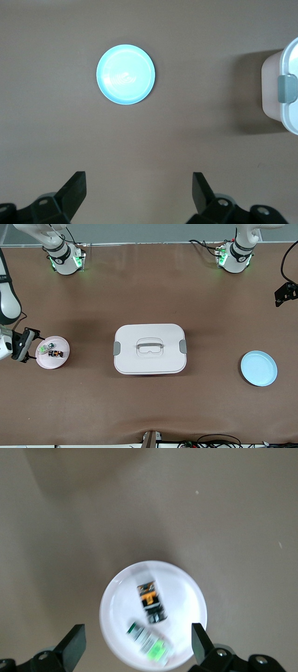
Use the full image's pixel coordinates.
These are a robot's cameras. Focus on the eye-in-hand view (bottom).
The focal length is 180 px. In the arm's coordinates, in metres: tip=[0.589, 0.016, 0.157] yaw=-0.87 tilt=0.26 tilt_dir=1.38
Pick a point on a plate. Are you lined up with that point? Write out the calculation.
Plate: at (186, 587)
Going straight down, the gripper lands at: (155, 604)
Gap right in the picture ≈ 0.050 m
Gap up in the picture ≈ 0.024 m
Picture right, in the arm's axes = (cos(yaw), sin(yaw)) = (cos(-0.87), sin(-0.87)) = (0.645, -0.764)
Picture up, in the arm's axes = (-sin(yaw), cos(yaw)) = (0.764, 0.645)
Move = gap right * picture right + gap up * picture up = 0.050 * (0.645, -0.764) + 0.024 * (0.764, 0.645) = (0.051, -0.023) m
New position = tip + move = (0.589, 0.016) + (0.051, -0.023) = (0.640, -0.007) m
Distance to move = sqrt(0.051^2 + (-0.023)^2) = 0.056 m
Lined up (within 0.02 m)? 0.056 >= 0.02, so no
